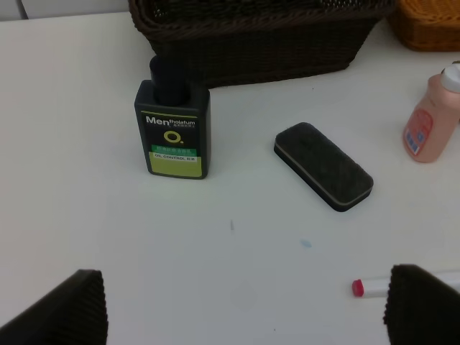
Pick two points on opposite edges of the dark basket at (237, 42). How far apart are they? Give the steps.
Real size ~ 26.0 cm
Opposite edges: (150, 43), (362, 43)
Size in the image = 362 - 150 = 212 px
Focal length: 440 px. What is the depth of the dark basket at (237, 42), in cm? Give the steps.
Depth = focal length * real size / size in the image = 440 * 26.0 / 212 = 54.0 cm
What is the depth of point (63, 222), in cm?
42.2
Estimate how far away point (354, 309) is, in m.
0.374
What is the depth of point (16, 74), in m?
0.562
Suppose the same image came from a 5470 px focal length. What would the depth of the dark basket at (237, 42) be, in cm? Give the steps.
Depth = focal length * real size / size in the image = 5470 * 26.0 / 212 = 670.8 cm
